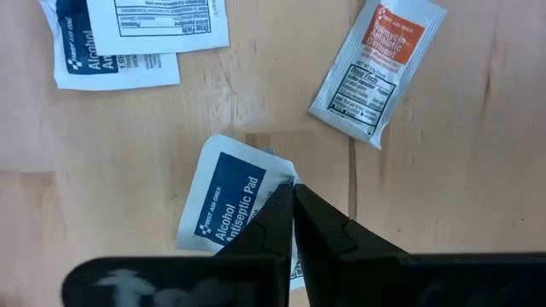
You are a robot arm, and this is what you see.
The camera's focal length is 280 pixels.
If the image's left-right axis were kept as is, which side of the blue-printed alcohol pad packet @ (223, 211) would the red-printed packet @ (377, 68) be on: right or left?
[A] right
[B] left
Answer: [A]
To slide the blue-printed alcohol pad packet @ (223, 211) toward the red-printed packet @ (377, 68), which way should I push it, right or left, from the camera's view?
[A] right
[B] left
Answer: [A]
